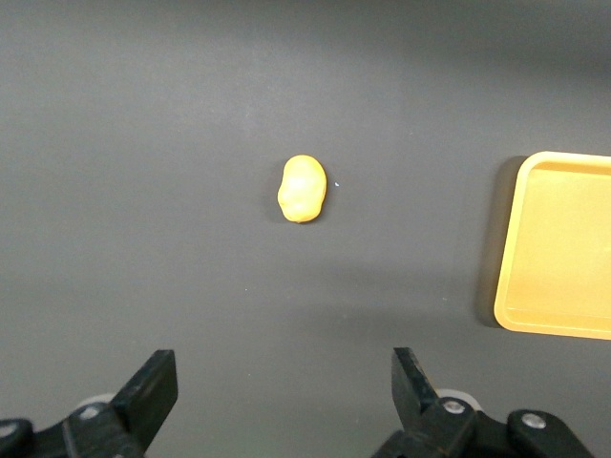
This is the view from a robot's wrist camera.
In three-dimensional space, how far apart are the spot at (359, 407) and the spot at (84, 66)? 67.1 centimeters
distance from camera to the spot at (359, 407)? 60.4 centimeters
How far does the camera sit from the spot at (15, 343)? 60.4 centimeters
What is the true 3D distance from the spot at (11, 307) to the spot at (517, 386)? 82.6 centimeters
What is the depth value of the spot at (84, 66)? 53.0 centimeters
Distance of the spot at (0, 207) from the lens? 56.7 centimeters
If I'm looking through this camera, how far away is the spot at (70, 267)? 58.0 centimeters
